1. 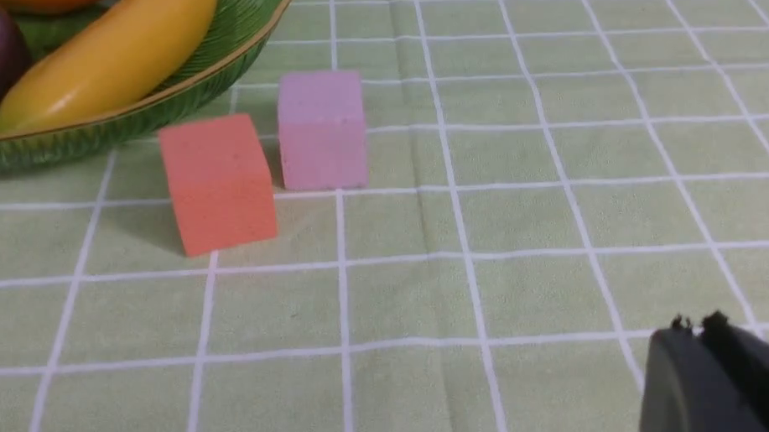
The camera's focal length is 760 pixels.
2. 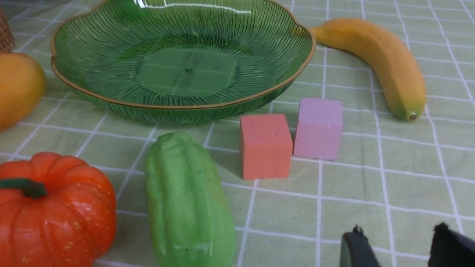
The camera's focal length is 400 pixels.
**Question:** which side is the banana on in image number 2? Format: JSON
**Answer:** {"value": "right"}

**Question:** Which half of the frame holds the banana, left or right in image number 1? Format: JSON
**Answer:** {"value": "left"}

